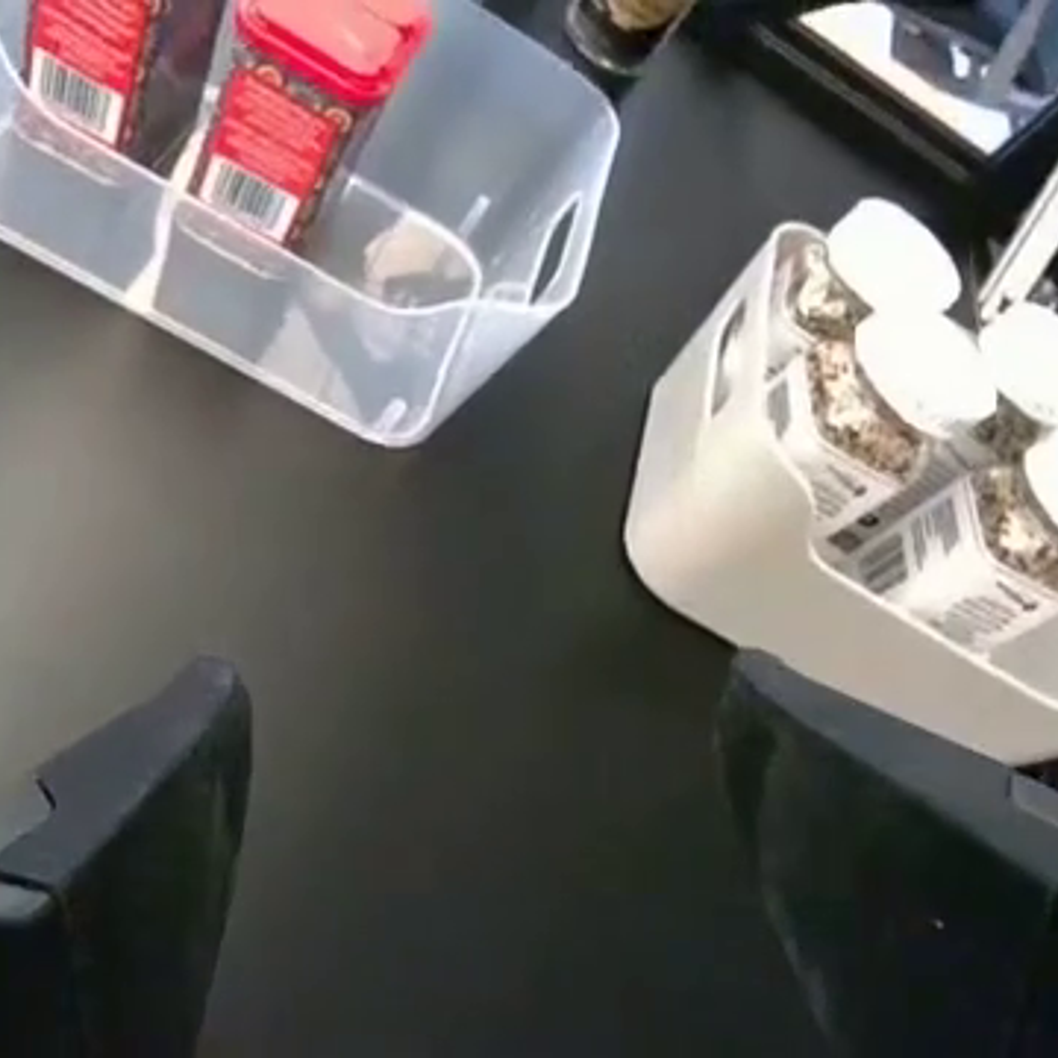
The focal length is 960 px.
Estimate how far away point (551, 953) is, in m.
0.26
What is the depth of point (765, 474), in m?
0.28
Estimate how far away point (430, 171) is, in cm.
37.5
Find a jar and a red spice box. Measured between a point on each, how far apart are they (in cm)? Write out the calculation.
Jar: pixel (886, 392), depth ≈ 27.4 cm
Red spice box: pixel (321, 48), depth ≈ 27.0 cm
Difference across the image ≈ 19.0 cm
Depth difference = 27.4 - 27.0 = 0.4 cm
Distance = √(difference across the image² + depth difference²) = √(19.0² + 0.4²) = 19.0 cm
